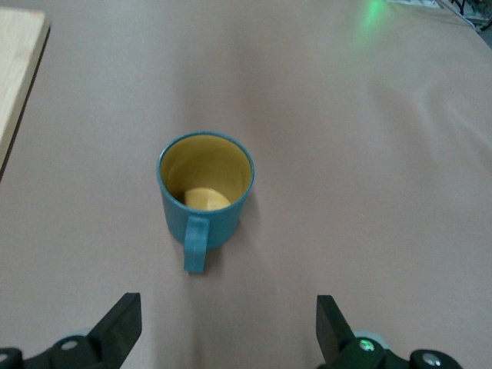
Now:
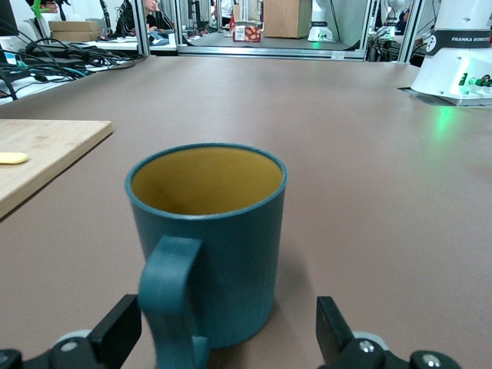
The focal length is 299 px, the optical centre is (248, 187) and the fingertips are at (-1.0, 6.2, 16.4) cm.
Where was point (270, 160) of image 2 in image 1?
[242, 150]
